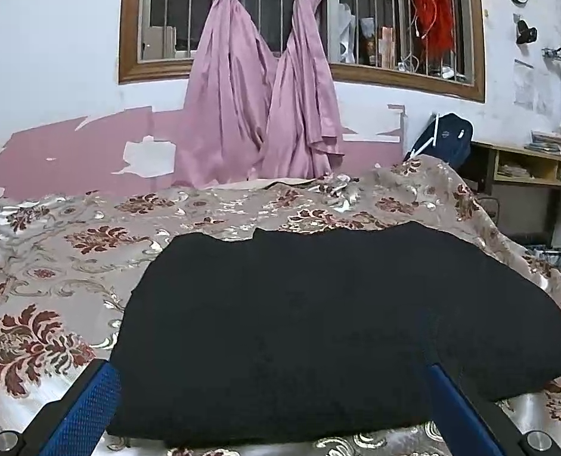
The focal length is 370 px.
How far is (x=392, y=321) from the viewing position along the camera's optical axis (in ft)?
1.127

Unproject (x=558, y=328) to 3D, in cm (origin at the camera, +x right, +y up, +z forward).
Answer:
(32.5, -10.8, 32.4)

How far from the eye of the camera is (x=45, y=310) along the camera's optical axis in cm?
41.7

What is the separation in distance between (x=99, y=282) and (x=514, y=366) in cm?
56.9

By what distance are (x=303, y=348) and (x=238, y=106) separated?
121.4 cm

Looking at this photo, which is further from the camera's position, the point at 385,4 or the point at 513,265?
the point at 385,4

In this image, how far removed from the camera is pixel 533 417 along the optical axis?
27.3cm

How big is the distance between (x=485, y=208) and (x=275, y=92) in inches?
37.18

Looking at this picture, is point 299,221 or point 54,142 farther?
point 54,142

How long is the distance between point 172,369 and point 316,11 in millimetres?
1593

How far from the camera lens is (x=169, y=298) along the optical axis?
368 millimetres

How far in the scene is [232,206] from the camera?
1.071 meters

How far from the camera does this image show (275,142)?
4.688ft

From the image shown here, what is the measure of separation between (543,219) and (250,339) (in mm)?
2495

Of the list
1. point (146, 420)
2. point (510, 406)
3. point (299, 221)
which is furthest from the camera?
point (299, 221)

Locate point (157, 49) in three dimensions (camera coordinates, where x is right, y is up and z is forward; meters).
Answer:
(-0.507, 0.755, 1.345)

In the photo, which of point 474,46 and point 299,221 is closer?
point 299,221

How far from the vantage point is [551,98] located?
5.939ft

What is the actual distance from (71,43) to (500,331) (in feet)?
5.302

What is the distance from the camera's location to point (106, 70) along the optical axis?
4.097ft

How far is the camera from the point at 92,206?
3.282 feet

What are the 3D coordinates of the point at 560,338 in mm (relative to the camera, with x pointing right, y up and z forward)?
(322, -117, 315)

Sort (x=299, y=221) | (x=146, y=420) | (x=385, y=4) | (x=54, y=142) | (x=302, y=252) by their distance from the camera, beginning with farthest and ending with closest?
(x=385, y=4) → (x=54, y=142) → (x=299, y=221) → (x=302, y=252) → (x=146, y=420)
